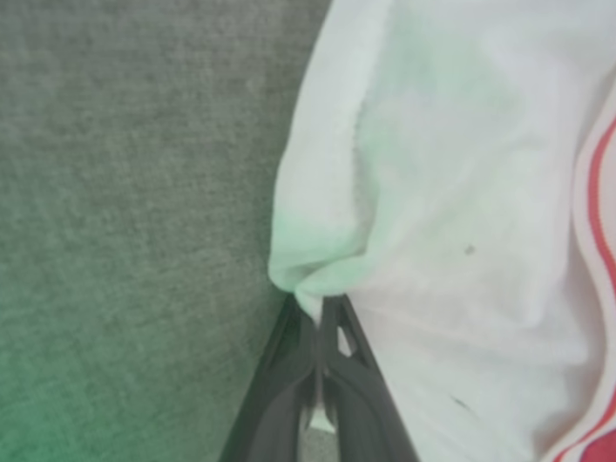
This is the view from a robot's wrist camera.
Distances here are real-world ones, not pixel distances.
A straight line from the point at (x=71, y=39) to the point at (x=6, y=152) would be 2 cm long.
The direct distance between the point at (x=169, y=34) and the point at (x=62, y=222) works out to 3 cm.
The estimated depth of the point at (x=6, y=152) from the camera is 6 cm.
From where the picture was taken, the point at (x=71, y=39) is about 6 cm away.
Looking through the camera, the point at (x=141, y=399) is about 7 cm away.
